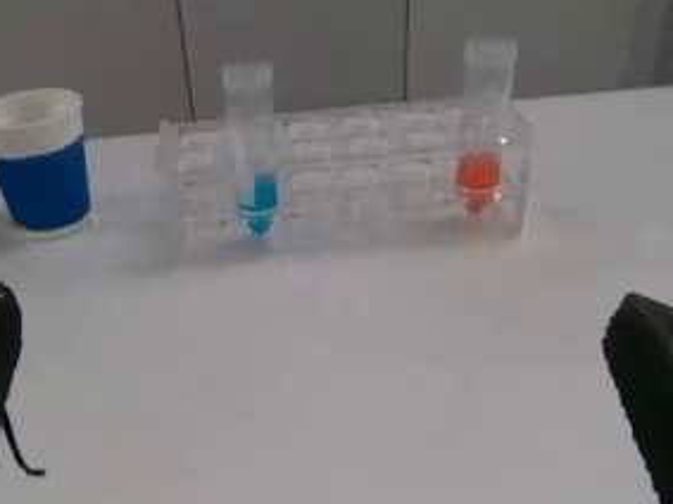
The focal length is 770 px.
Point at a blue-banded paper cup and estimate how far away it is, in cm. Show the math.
Location: (24, 122)
Edge pixels: (24, 92), (35, 232)
Size in the image = √((35 - 24)² + (232 - 92)²) = 140 px
True size ≈ 10.3 cm
Depth = focal length · true size / size in the image = 770 · 10.3 / 140 = 56.7 cm
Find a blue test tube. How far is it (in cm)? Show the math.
Location: (246, 74)
Edge pixels: (246, 62), (253, 231)
Size in the image = √((253 - 246)² + (231 - 62)²) = 169 px
True size ≈ 10.7 cm
Depth = focal length · true size / size in the image = 770 · 10.7 / 169 = 48.8 cm
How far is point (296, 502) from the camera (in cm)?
35.1
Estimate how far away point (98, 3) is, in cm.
126.9
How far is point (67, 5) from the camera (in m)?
1.261
